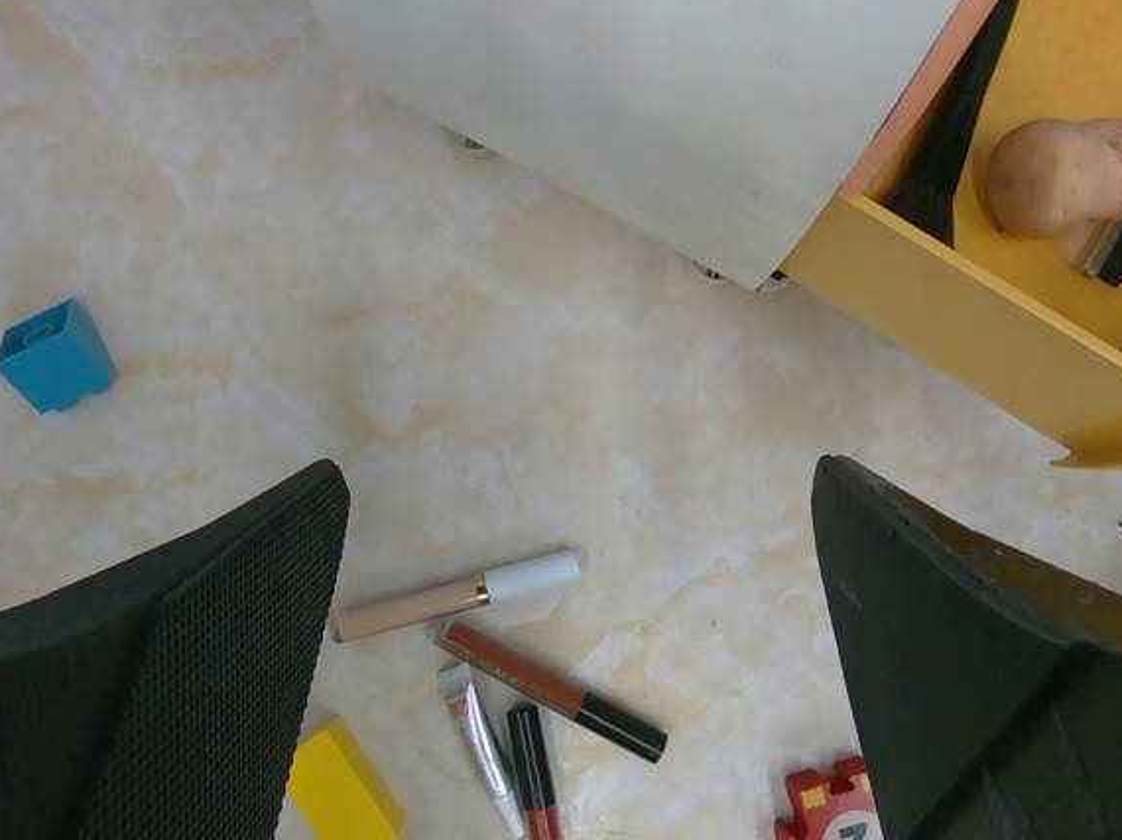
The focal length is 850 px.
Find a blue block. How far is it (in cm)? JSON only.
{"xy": [52, 357], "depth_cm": 34.4}
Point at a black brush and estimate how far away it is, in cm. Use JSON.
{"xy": [922, 199], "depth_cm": 28.2}
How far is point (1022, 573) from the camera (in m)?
0.09
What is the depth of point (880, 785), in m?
0.12
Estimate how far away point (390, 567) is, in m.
0.36
